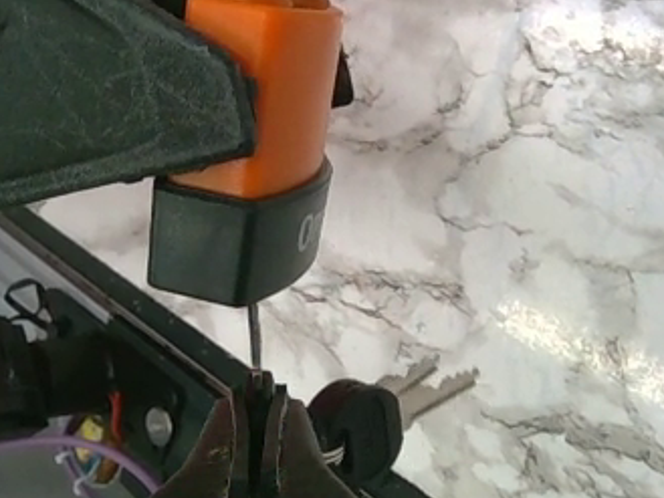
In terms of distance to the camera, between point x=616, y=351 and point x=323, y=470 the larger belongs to point x=616, y=351.
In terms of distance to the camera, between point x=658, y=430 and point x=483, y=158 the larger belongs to point x=483, y=158.
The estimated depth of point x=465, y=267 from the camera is 43 cm.
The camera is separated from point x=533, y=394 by 40 cm.
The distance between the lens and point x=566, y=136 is 39 cm.
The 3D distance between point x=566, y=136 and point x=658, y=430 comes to 14 cm.
